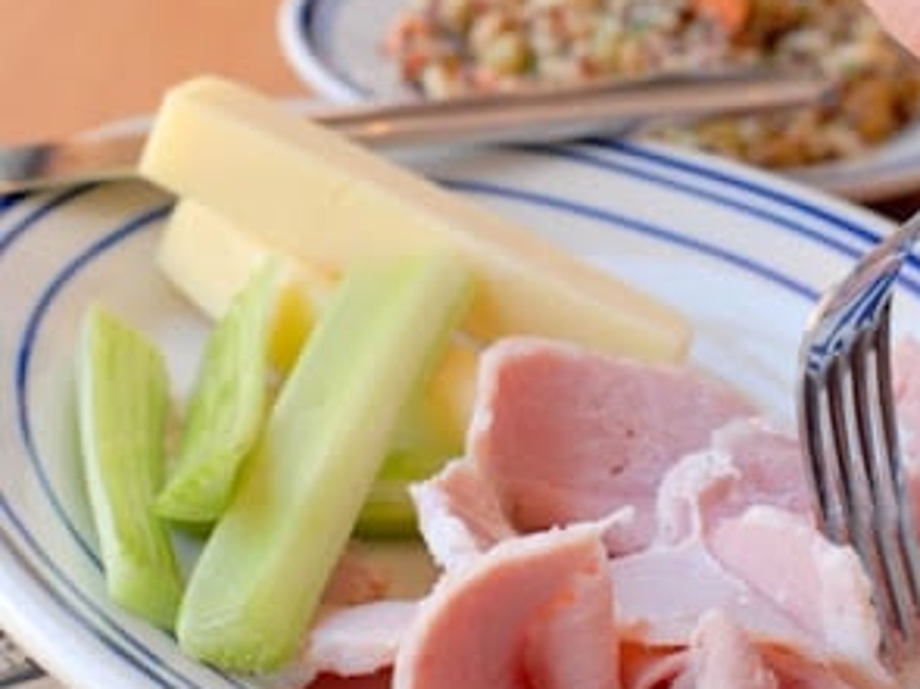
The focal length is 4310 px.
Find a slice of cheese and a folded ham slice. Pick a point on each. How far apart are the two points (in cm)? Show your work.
Slice of cheese: pixel (385, 216), depth ≈ 75.8 cm
Folded ham slice: pixel (665, 600), depth ≈ 66.5 cm
Difference in the image plane ≈ 7.7 cm
Depth difference = 75.8 − 66.5 = 9.3 cm
Straight-line distance = √(difference in the image plane² + depth difference²) = √(7.7² + 9.3²) = 12.1 cm
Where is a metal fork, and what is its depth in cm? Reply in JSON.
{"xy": [865, 294], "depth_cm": 72.4}
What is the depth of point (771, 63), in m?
0.856
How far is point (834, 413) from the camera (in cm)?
71.4
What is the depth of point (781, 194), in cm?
80.5
